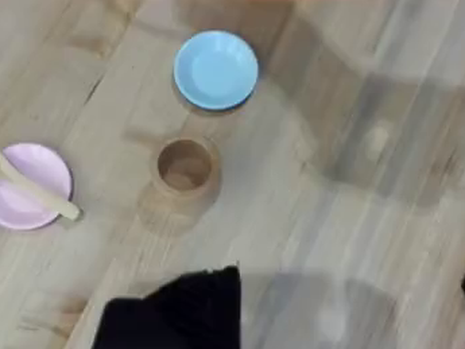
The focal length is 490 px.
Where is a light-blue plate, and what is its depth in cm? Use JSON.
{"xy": [216, 61], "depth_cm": 46.9}
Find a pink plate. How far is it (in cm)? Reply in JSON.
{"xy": [12, 209], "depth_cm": 43.7}
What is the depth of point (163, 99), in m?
0.465
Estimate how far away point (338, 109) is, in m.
0.472
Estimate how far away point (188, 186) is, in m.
0.434
